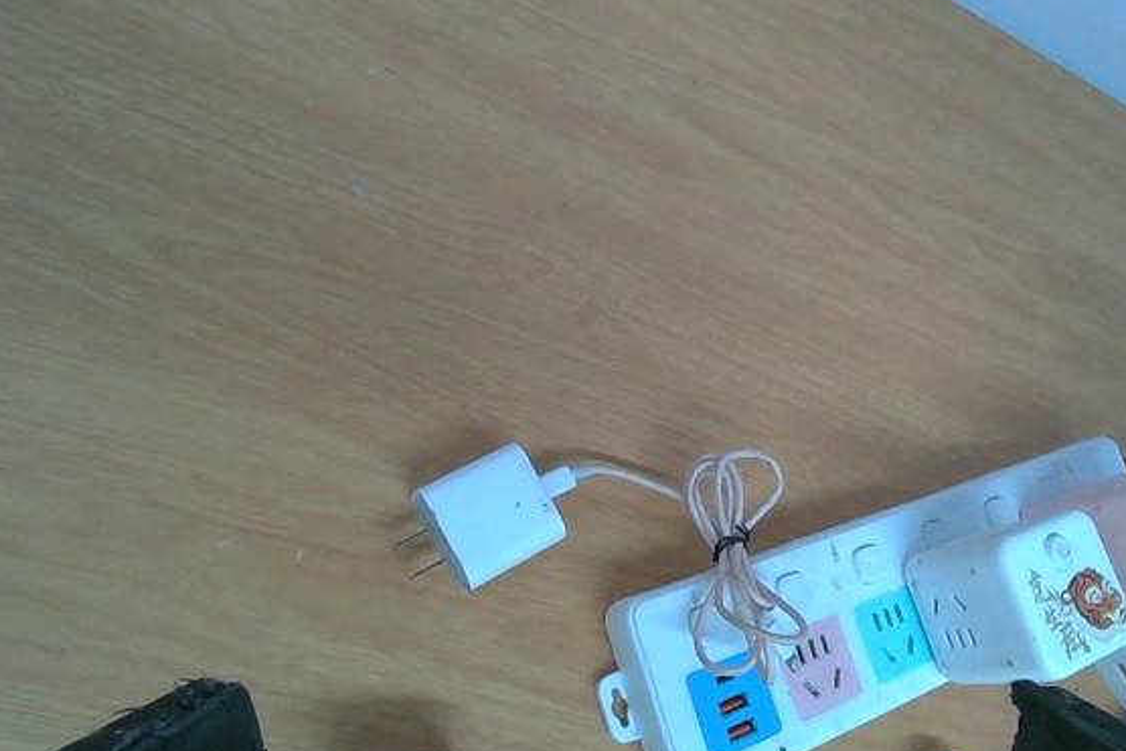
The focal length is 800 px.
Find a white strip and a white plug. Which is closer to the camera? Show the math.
White strip: pixel (871, 616), depth ≈ 33.6 cm
White plug: pixel (489, 521), depth ≈ 28.9 cm
Comparison: 28.9 < 33.6
Closer to the camera: white plug
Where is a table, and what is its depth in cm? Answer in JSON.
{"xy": [286, 211], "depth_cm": 31.9}
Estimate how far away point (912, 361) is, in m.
0.42
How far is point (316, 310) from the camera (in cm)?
31.3
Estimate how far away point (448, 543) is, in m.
0.28
